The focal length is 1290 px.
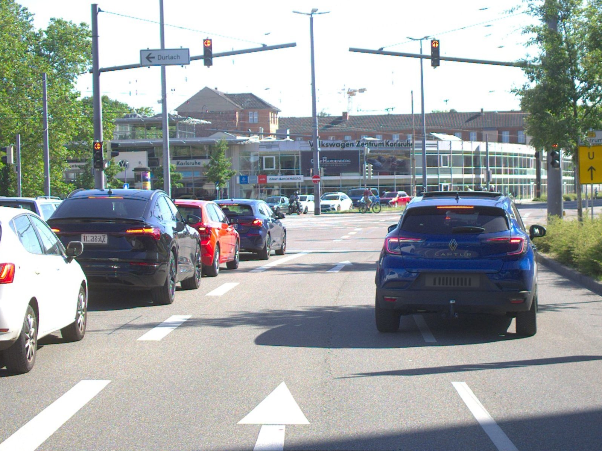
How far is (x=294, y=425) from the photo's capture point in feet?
29.1

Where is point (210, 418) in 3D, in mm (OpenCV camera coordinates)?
(-630, 1338, 9005)

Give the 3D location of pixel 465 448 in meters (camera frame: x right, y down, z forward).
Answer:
(1.02, 1.37, 7.99)

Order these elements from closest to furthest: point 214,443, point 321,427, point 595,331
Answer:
1. point 214,443
2. point 321,427
3. point 595,331

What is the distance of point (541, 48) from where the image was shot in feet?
104

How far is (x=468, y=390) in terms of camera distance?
1037 cm

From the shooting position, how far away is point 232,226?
24.8 m

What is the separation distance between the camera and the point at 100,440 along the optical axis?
8.22m

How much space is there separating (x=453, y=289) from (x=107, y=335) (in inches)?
150

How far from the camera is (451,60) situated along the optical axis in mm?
38776

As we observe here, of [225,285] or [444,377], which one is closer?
[444,377]

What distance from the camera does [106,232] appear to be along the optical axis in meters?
17.3

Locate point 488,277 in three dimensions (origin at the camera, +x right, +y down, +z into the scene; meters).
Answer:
(1.98, 0.54, 13.60)

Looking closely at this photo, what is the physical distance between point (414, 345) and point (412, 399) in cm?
350

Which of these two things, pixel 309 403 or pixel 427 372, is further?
pixel 427 372

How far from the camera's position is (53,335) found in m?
11.8

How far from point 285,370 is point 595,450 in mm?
4079

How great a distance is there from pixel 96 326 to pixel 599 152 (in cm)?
1864

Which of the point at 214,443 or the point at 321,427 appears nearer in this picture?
the point at 214,443

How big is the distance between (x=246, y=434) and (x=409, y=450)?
1116 millimetres

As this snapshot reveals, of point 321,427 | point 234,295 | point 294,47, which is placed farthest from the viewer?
point 294,47

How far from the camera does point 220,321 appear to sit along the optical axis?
15.8 metres

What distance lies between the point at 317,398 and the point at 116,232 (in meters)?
7.97
